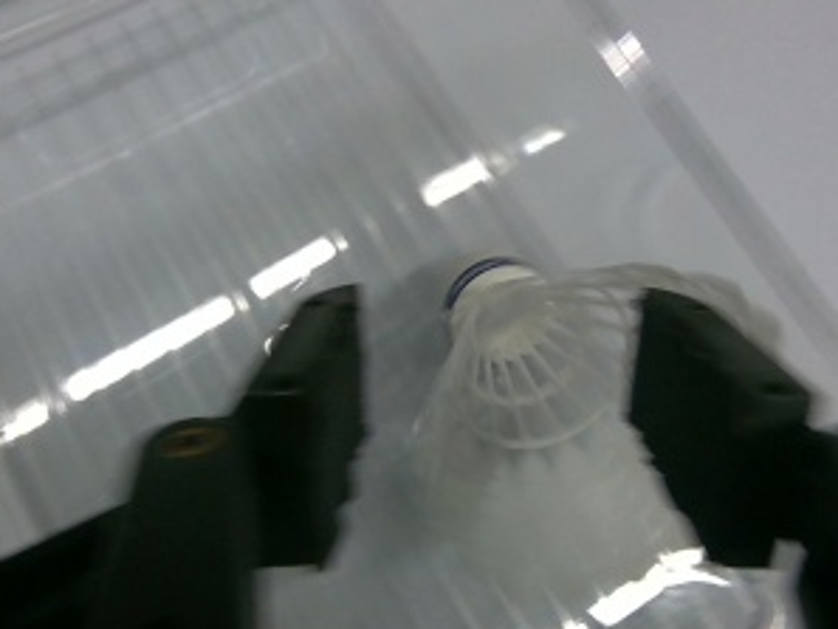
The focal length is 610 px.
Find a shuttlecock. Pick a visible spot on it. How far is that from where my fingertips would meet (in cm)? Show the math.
Where the fingertips would meet: pixel (495, 357), depth ≈ 11.4 cm
Shuttlecock: pixel (545, 497), depth ≈ 16.0 cm
Ahead = object depth − fingertip depth = 16.0 − 11.4 = 4.6 cm
Right of the fingertips ≈ 1.7 cm
Down from the fingertips ≈ 4.0 cm
Distance = √(ahead² + right² + down²) = √(4.6² + 1.7² + 4.0²) = 6.3 cm
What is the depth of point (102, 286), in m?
0.162
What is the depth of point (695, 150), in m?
0.186
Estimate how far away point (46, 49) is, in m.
0.175
